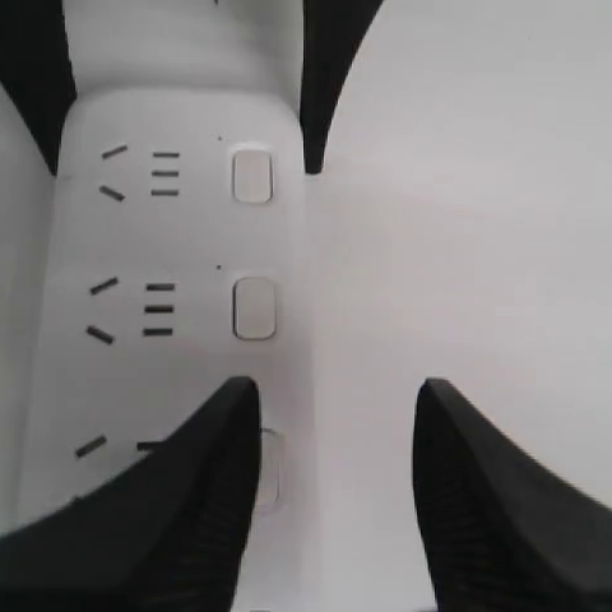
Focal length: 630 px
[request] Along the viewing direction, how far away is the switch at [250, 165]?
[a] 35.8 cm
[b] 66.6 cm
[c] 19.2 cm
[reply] [c]
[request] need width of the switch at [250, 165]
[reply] 1.2 cm
